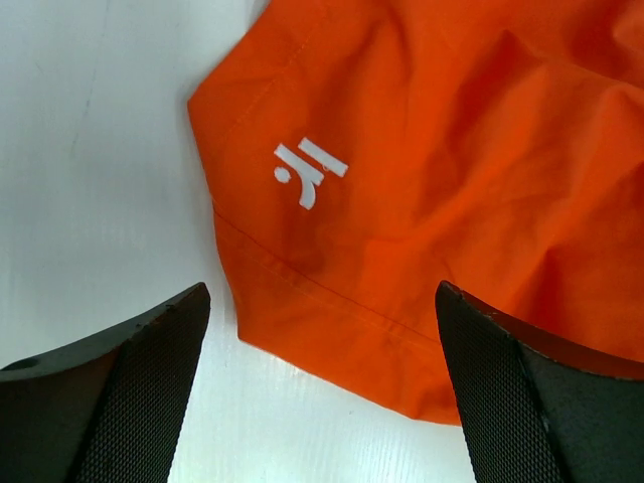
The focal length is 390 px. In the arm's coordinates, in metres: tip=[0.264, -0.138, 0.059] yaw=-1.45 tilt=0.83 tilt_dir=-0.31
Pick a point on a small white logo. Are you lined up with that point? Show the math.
Small white logo: pixel (309, 175)
Going straight down, the gripper lands at: (283, 267)
Gap right in the image ≈ 0.013 m
Gap up in the image ≈ 0.044 m
Image right, in the arm's axes = (cos(yaw), sin(yaw)) = (cos(-1.45), sin(-1.45)) = (0.121, -0.993)
Image up, in the arm's axes = (-sin(yaw), cos(yaw)) = (0.993, 0.121)
Move = gap right × image right + gap up × image up = 0.013 × (0.121, -0.993) + 0.044 × (0.993, 0.121) = (0.045, -0.008) m
New position = tip + move = (0.264, -0.138) + (0.045, -0.008) = (0.309, -0.146) m
Distance to move = √(0.045² + (-0.008)²) = 0.046 m
Lined up (within 0.02 m)? 0.046 ≥ 0.02, so no
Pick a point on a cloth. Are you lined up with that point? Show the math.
Cloth: pixel (396, 146)
Going straight down, the gripper lands at: (283, 267)
Gap right in the image ≈ 0.059 m
Gap up in the image ≈ 0.057 m
Image right, in the arm's axes = (cos(yaw), sin(yaw)) = (cos(-1.45), sin(-1.45)) = (0.121, -0.993)
Image up, in the arm's axes = (-sin(yaw), cos(yaw)) = (0.993, 0.121)
Move = gap right × image right + gap up × image up = 0.059 × (0.121, -0.993) + 0.057 × (0.993, 0.121) = (0.064, -0.052) m
New position = tip + move = (0.264, -0.138) + (0.064, -0.052) = (0.328, -0.190) m
Distance to move = √(0.064² + (-0.052)²) = 0.082 m
Lined up (within 0.02 m)? 0.082 ≥ 0.02, so no
